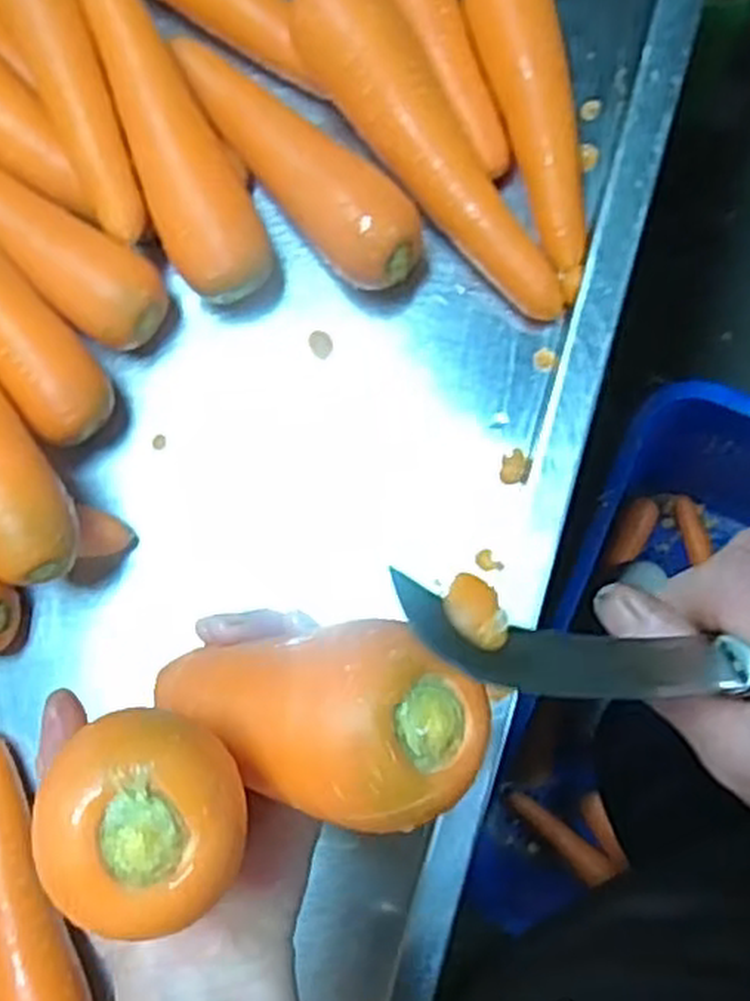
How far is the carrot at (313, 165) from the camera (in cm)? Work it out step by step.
Edges: (186, 36), (410, 282)
Physical size ≈ 18.4 cm
Size in the image = √((410 − 186)² + (282 − 36)²) = 333 px
Focal length ≈ 920 px
Distance = focal length × physical size / size in the image = 920 × 18.4 / 333 = 50.8 cm
